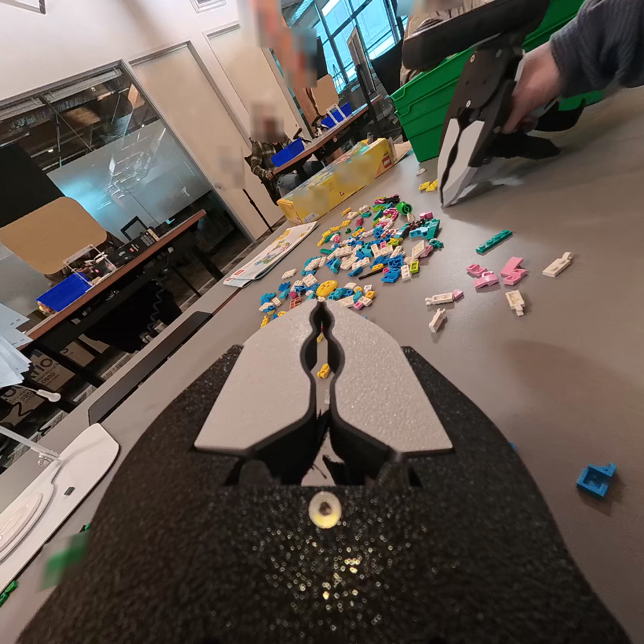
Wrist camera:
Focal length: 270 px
[request] I'd like the distance from the camera to the grey table at pixel column 557, row 366.
[reply] Around 15 centimeters
[request] I'd like the distance from the camera to the booklet at pixel column 271, row 254.
[reply] Around 59 centimeters
[request] I'd like the distance from the camera to pixel column 7, row 131.
[reply] Around 261 centimeters
[request] I'd like the distance from the camera to the teal plate at pixel column 493, row 241.
[reply] Around 25 centimeters
[request] I'd like the distance from the camera to pixel column 497, row 6.
[reply] Around 23 centimeters
[request] I'd like the distance from the camera to pixel column 597, row 395.
[reply] Around 13 centimeters
[request] For pixel column 183, row 293 and pixel column 192, row 387, which is farther from the camera?
[reply] Pixel column 183, row 293
[request] Which of pixel column 634, row 150 and pixel column 202, row 402 is at the front, depth-wise?
[reply] Pixel column 202, row 402
